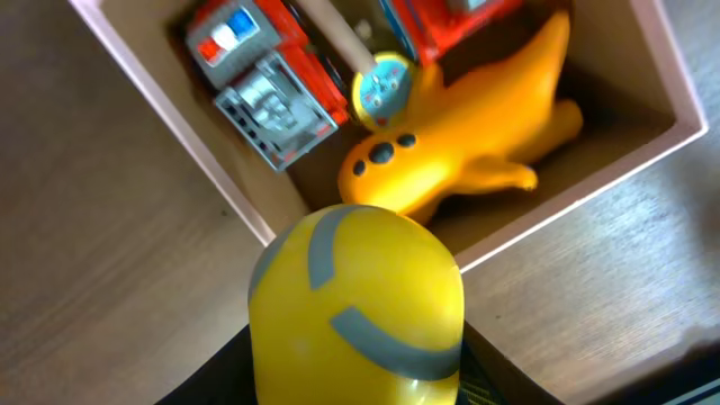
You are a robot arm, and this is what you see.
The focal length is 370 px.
Query: Can you measure pixel (401, 290) to pixel (65, 174), in cm? Digits only.
Result: 29.8
Query: Between pixel (450, 155) and pixel (142, 221), which is at greater depth?
Result: pixel (142, 221)
Query: From pixel (61, 232), how far is pixel (178, 115), in cm? Digits only.
Result: 20.7
Query: Determine whether pixel (65, 174) is positioned farther from the camera than pixel (230, 147). Return a boolean.
Result: true
Query: Quick sanity check: pixel (178, 115) more than 6 centimetres out from the camera? Return a boolean.
Result: true
